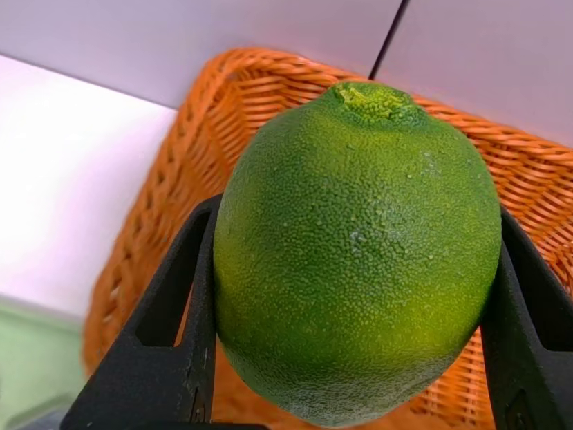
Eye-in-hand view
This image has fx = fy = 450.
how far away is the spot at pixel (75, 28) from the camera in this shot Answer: roughly 286 millimetres
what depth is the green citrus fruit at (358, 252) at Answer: roughly 80 millimetres
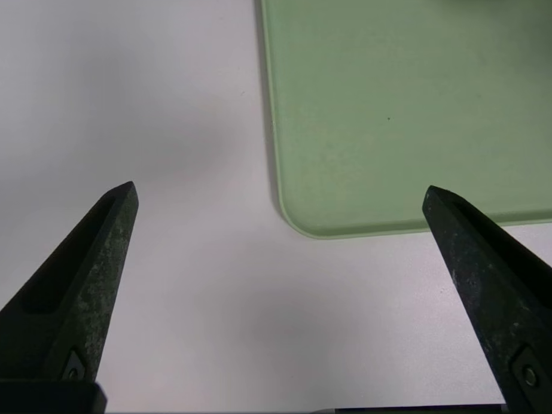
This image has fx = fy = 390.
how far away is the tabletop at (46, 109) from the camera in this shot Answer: roughly 310 millimetres
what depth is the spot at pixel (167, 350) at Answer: roughly 317 millimetres
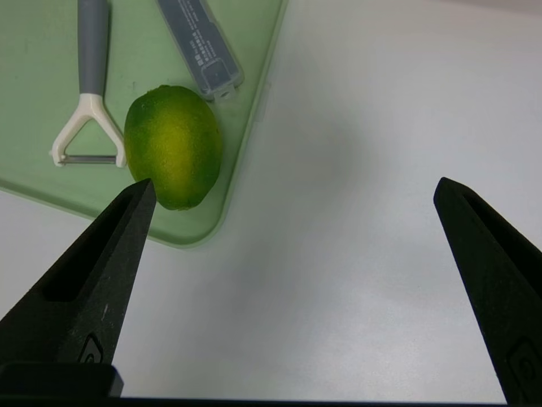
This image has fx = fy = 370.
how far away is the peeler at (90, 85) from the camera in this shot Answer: roughly 289 millimetres
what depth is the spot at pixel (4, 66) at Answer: roughly 319 millimetres
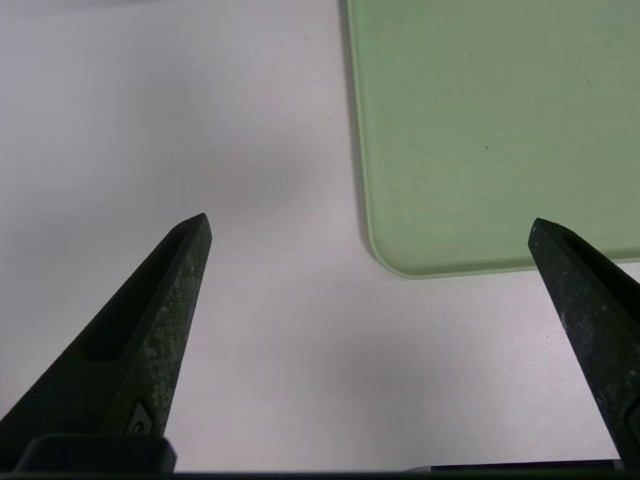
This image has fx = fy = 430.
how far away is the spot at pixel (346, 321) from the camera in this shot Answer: roughly 316 millimetres
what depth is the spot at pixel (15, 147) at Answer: roughly 345 millimetres
